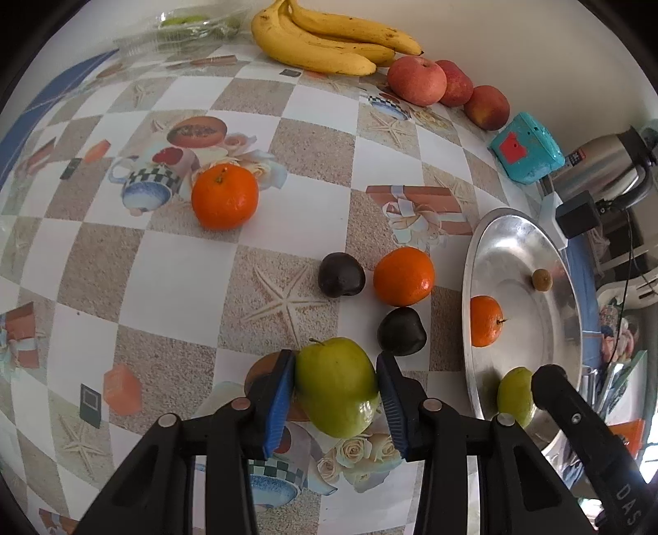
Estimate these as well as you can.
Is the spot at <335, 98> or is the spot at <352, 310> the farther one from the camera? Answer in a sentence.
Of the pair the spot at <335, 98> and the spot at <352, 310>, the one farther out is the spot at <335, 98>.
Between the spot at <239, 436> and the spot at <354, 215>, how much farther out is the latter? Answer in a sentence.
The spot at <354, 215> sits deeper in the scene than the spot at <239, 436>, by 104 mm.
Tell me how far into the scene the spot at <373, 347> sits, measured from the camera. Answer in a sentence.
Seen from the camera, the spot at <373, 347> lies at a depth of 149 mm.
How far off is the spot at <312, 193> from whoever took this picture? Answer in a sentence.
The estimated depth of the spot at <312, 193> from the camera is 164 mm.
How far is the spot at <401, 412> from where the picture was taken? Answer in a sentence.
From where the picture was taken, the spot at <401, 412> is about 75 mm away.
